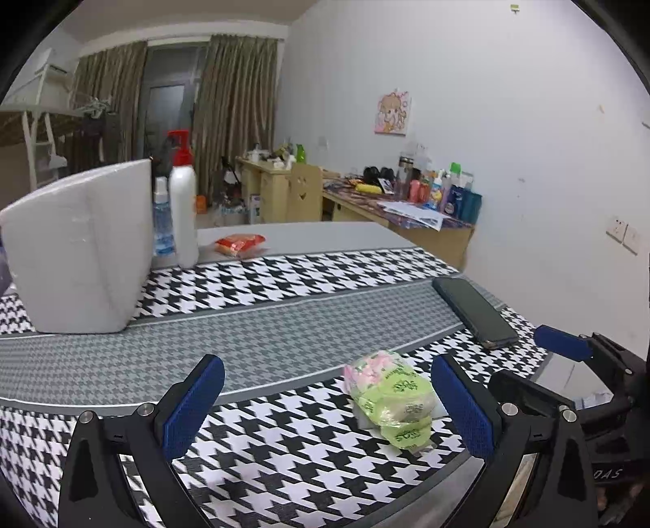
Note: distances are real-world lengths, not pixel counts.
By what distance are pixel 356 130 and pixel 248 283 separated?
1.748 m

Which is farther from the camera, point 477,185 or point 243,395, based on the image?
point 477,185

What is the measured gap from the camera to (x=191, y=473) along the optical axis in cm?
10.9

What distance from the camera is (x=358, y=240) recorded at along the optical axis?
512 mm

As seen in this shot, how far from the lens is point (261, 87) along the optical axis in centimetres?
272.5

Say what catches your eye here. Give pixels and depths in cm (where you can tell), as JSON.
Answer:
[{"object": "houndstooth cloth", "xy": [284, 447], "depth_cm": 14.3}, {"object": "red packet", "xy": [241, 245], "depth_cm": 36.3}, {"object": "white foam box", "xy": [81, 248]}, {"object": "small blue bottle", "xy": [161, 219], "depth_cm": 32.9}]

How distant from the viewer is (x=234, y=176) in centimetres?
272.4

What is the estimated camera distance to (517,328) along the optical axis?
30.2cm

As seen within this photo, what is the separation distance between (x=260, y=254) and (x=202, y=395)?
323 mm

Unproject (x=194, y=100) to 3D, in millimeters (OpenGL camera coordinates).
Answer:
(-1902, 2623, -2500)

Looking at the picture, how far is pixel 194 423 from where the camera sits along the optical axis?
72 mm

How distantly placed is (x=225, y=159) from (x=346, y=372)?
3.192 meters

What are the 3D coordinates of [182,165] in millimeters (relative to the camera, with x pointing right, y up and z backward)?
(-192, 156, -266)

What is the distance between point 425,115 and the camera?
1065mm

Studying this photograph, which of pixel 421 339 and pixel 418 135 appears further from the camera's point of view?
pixel 418 135

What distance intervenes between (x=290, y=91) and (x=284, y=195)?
6.451 feet

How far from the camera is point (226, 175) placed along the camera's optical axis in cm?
271.8

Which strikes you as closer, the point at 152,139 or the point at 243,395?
the point at 243,395
